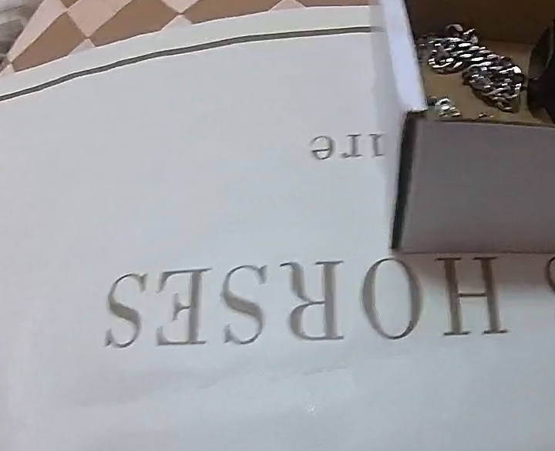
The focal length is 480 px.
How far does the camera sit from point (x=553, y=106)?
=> 165 millimetres
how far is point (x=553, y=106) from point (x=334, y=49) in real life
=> 103 millimetres
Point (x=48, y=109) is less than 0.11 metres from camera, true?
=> nope
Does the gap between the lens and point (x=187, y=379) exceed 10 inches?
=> nope
